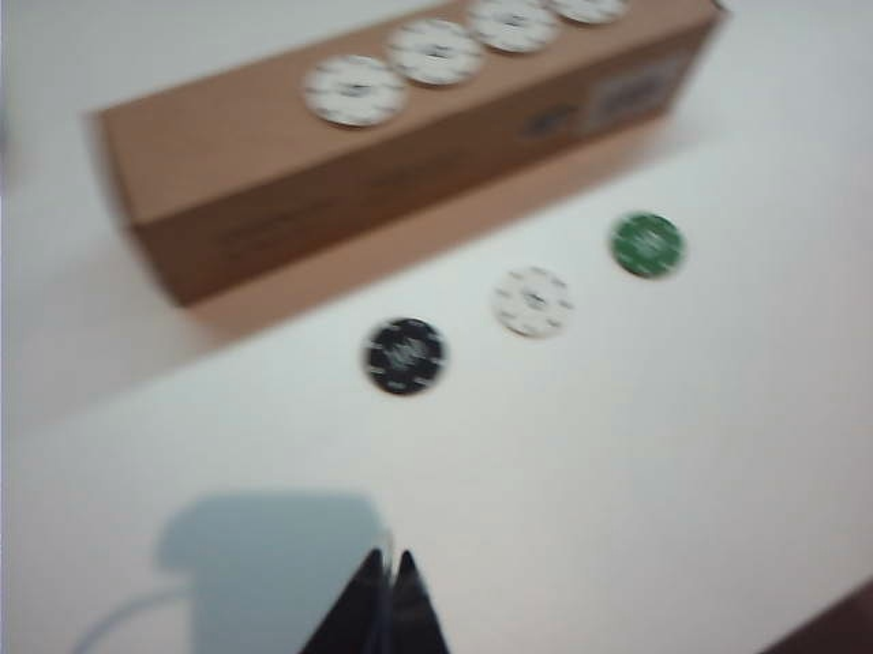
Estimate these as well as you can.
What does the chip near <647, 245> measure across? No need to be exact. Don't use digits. Forty millimetres
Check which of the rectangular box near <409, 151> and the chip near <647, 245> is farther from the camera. The chip
